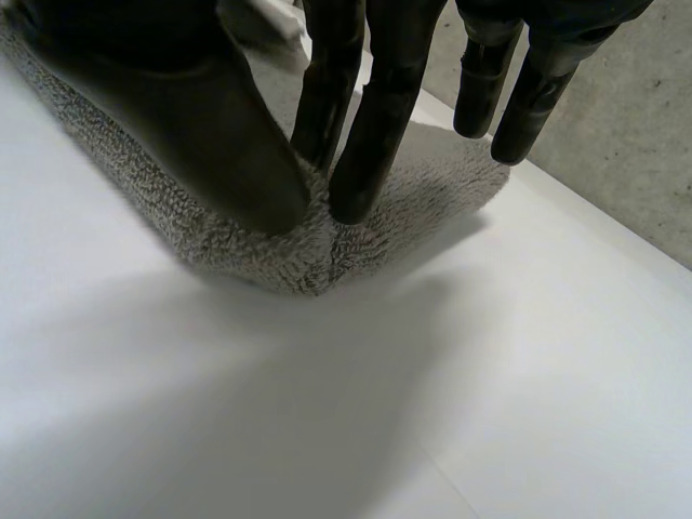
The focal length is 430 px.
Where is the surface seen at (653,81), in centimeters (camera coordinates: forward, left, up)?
(50.7, -37.4, 21.0)

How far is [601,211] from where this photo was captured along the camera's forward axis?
0.544 meters

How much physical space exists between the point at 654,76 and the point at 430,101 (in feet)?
0.930

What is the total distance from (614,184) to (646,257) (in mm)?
127

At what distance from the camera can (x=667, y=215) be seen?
1.688 ft

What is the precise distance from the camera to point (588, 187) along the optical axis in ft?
1.865

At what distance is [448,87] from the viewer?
0.686 meters

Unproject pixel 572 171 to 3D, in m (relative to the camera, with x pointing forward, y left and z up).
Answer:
(0.579, -0.315, 0.116)

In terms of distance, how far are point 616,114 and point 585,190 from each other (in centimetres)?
10.1

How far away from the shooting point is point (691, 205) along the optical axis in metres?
0.498

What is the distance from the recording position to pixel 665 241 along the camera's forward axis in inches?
20.43

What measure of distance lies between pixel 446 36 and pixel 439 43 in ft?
0.047

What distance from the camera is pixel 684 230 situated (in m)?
0.505

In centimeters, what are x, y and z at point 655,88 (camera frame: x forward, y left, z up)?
(50.6, -37.6, 20.1)

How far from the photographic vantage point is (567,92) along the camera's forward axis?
572 millimetres

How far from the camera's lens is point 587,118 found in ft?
1.832

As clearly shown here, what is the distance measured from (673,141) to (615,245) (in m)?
0.174

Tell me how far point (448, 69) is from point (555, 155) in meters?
0.223
